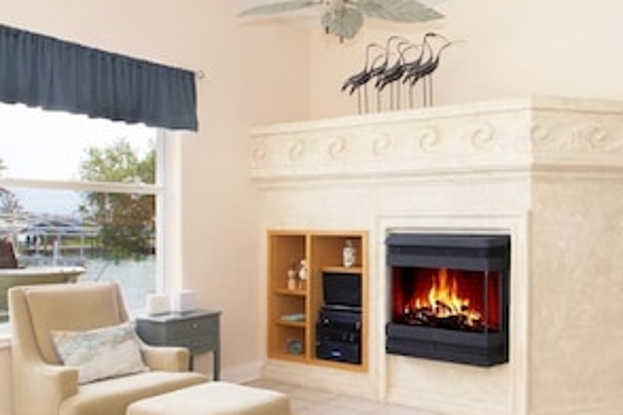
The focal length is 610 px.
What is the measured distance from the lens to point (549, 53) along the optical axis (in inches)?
190

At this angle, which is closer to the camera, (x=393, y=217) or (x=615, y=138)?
(x=615, y=138)

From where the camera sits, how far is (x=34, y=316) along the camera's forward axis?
13.6 ft

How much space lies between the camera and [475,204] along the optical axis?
4.35 metres

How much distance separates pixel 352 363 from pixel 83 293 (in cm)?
208

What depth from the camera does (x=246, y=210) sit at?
5.80 meters

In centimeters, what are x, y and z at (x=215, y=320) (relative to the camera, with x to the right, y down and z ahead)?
(-72, 91, 505)

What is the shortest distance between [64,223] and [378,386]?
263 centimetres

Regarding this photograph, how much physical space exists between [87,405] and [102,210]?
181cm

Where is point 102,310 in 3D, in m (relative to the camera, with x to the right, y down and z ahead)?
(-1.35, 0.70, 4.45)

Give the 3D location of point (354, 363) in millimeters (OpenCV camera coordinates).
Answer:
(387, 1312, 5078)

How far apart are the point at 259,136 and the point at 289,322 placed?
173 centimetres

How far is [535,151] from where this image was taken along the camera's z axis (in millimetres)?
3957

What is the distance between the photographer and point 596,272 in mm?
3984

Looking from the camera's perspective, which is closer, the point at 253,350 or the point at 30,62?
the point at 30,62

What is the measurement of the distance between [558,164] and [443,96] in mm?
1788

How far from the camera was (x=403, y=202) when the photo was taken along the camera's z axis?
4766mm

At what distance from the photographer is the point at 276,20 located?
5.99 m

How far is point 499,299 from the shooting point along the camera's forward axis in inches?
163

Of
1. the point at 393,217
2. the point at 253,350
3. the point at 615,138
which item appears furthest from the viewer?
the point at 253,350

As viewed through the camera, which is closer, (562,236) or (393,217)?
(562,236)

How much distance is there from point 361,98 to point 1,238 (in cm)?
317

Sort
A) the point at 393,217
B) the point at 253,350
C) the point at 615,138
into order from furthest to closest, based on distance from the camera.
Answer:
1. the point at 253,350
2. the point at 393,217
3. the point at 615,138
